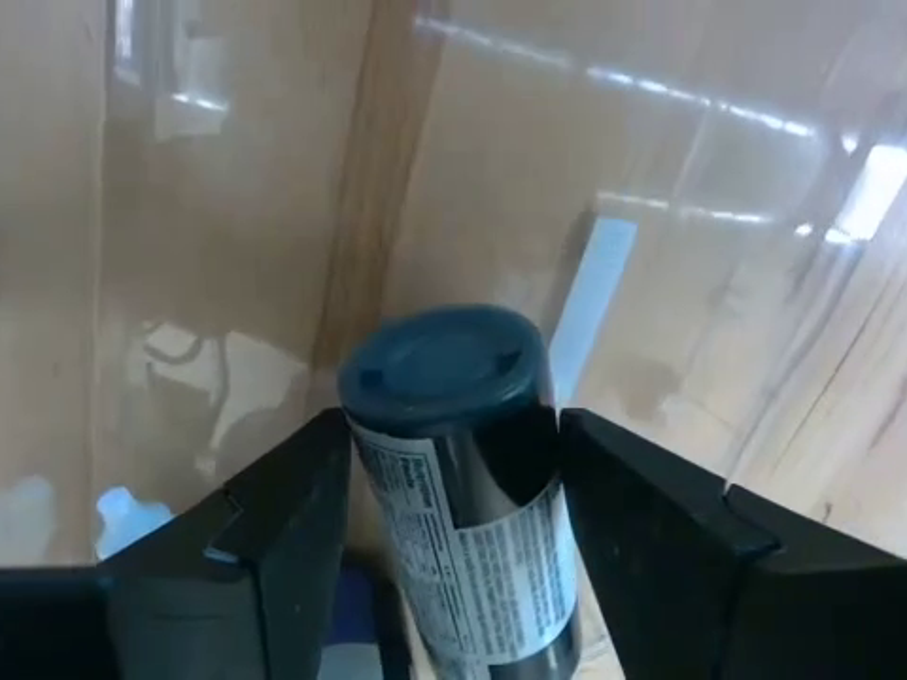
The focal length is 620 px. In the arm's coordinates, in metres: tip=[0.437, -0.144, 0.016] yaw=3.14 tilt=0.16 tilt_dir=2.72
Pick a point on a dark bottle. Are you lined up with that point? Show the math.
Dark bottle: at (441, 369)
Going straight down, the gripper lands at: (469, 445)
Gap right in the picture ≈ -0.007 m
Gap up in the picture ≈ 0.017 m
Picture right, in the arm's axes = (cos(yaw), sin(yaw)) = (cos(3.14), sin(3.14)) = (-1.000, 0.002)
Picture up, in the arm's axes = (-sin(yaw), cos(yaw)) = (-0.002, -1.000)
Move = gap right × picture right + gap up × picture up = -0.007 × (-1.000, 0.002) + 0.017 × (-0.002, -1.000) = (0.007, -0.017) m
New position = tip + move = (0.437, -0.144) + (0.007, -0.017) = (0.444, -0.161) m
Distance to move = √(0.007² + (-0.017)²) = 0.018 m
Lined up (within 0.02 m)? 0.018 < 0.02, so yes
